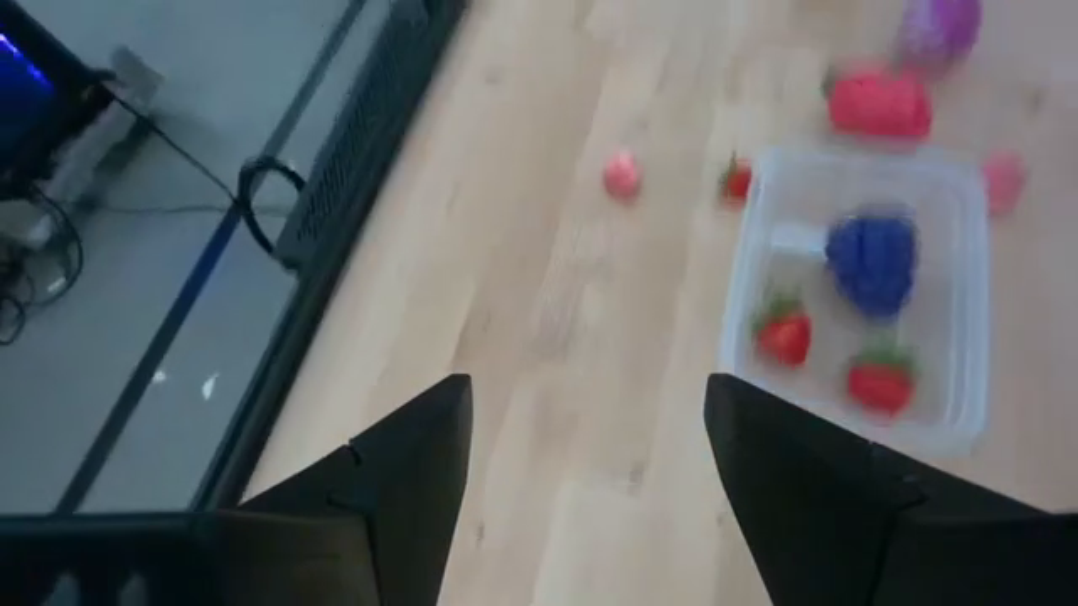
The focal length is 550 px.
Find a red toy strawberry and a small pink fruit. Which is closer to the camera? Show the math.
Red toy strawberry: at (780, 322), depth ≈ 31.3 cm
Small pink fruit: at (619, 174), depth ≈ 39.0 cm
Compare the depths: 31.3 < 39.0
Closer: red toy strawberry
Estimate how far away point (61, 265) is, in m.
1.711
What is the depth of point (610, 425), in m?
0.335
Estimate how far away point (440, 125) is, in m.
0.474
